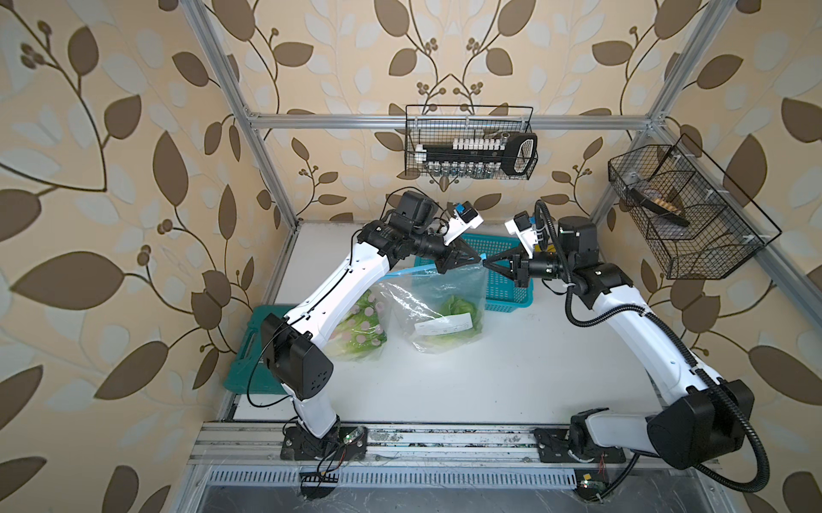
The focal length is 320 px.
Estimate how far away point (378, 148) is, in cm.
101.9
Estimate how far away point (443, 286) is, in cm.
74.9
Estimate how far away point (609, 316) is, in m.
0.501
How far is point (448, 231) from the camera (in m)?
0.639
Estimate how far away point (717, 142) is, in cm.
74.1
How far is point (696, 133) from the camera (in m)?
0.794
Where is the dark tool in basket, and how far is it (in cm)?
(674, 217), 76.1 cm
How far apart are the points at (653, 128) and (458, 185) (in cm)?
59.9
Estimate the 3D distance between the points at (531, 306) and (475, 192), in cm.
47.1
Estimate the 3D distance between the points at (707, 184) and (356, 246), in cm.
80.2
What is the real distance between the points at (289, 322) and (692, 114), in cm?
115.6
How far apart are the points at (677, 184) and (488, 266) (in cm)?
55.6
